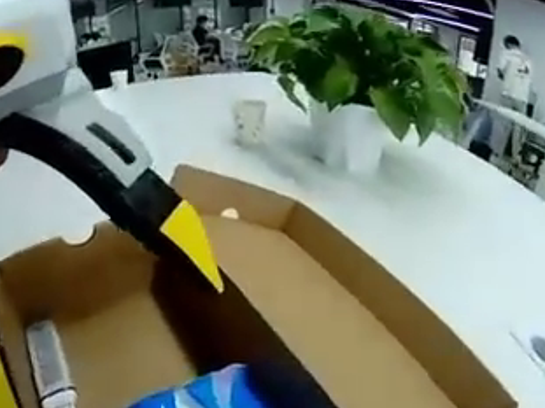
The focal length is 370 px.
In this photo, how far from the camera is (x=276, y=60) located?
2.017 ft

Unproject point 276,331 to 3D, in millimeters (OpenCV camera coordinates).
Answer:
(3, 70, 196)

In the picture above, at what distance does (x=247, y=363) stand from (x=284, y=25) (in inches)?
22.63

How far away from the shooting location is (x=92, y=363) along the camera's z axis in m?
0.25

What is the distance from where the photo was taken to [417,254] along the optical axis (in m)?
0.45

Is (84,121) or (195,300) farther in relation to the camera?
(195,300)

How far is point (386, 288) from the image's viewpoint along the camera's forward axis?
31.6 cm

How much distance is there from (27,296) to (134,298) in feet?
0.34

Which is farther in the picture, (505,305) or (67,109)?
(505,305)

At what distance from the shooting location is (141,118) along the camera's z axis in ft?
3.01

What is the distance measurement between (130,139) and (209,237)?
5.42 inches

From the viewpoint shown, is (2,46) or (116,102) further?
(116,102)

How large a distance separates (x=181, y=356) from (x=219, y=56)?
19.491 ft

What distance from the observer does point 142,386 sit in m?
0.24

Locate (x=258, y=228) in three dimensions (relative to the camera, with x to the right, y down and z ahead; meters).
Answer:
(-0.014, 0.025, 0.374)

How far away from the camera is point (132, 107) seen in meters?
1.05

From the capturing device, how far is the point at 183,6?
5.68 m

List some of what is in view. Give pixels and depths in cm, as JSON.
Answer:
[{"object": "white cup", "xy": [247, 119], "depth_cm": 72.2}, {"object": "potted plant", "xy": [354, 72], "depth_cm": 52.8}, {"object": "brown cardboard shoe box", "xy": [410, 359], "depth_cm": 26.8}, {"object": "small white bottle", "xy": [49, 359], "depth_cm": 21.9}]
